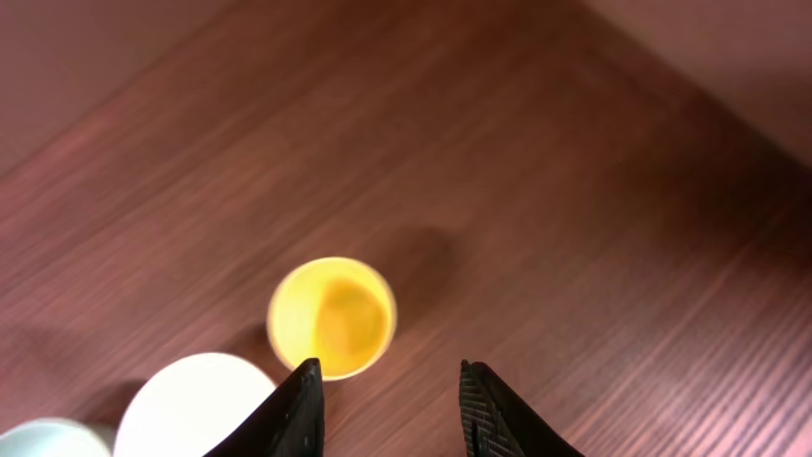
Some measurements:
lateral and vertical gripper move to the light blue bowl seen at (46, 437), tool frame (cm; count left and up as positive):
[25.7, -18.9]
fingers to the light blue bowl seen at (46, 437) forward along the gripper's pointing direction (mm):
131
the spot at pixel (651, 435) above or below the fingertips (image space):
below
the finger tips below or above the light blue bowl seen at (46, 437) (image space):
above
